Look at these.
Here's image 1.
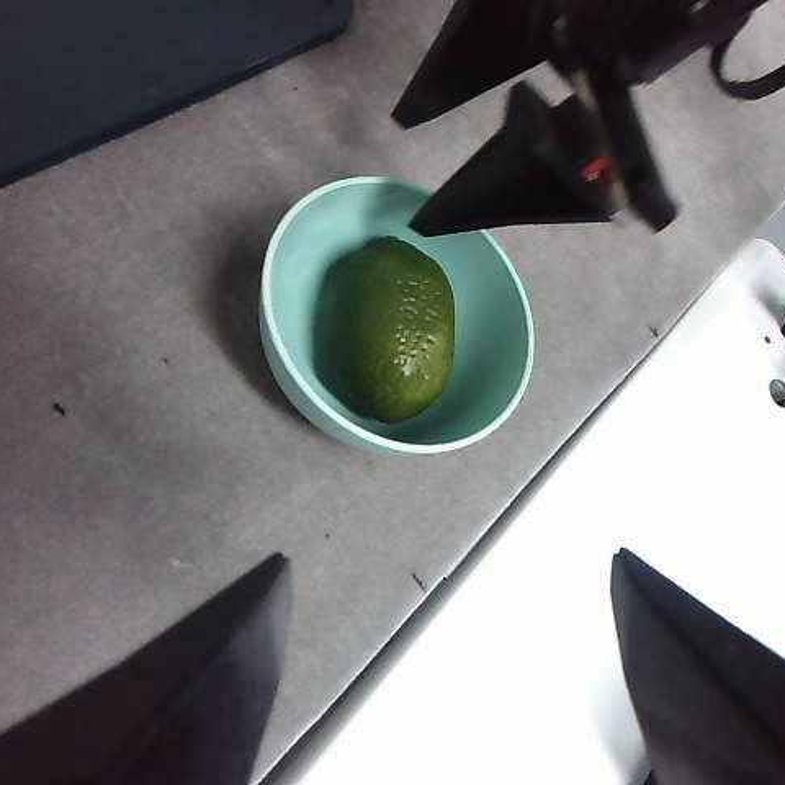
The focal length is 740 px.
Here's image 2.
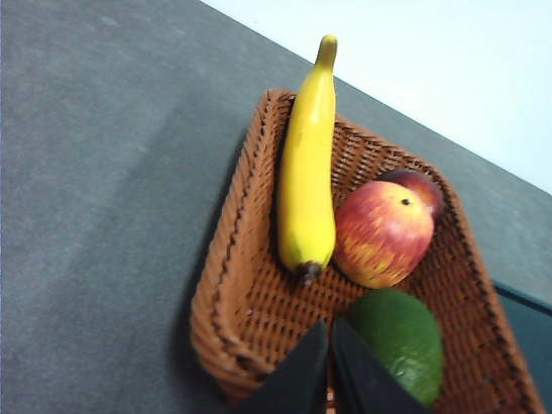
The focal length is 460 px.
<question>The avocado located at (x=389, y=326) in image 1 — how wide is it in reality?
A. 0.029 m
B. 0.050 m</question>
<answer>B.</answer>
